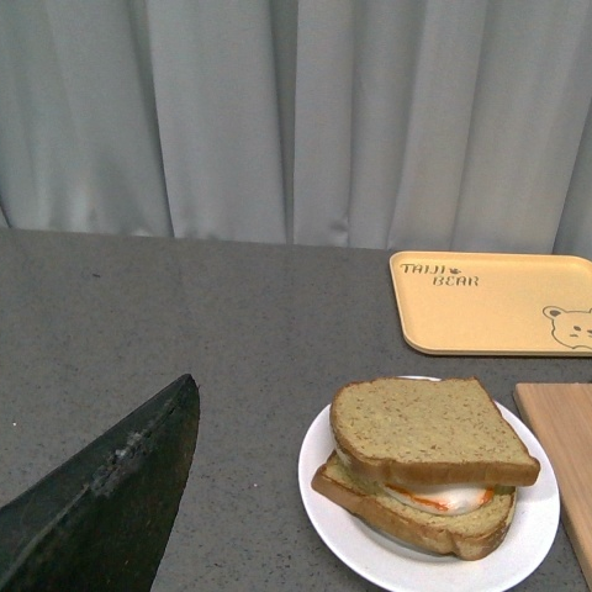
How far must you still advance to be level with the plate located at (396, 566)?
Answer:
4.5 inches
